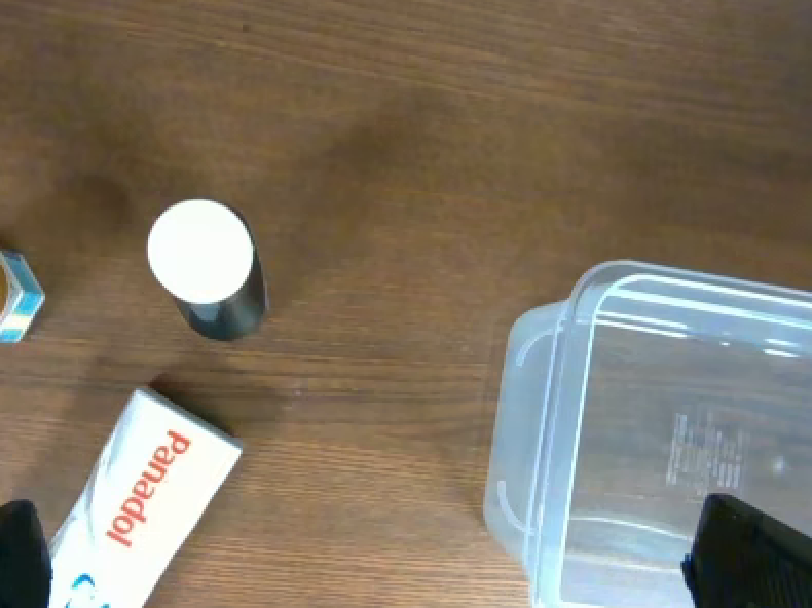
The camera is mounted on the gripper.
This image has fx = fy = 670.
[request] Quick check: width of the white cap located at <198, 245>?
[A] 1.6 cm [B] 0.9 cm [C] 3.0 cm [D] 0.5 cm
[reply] C
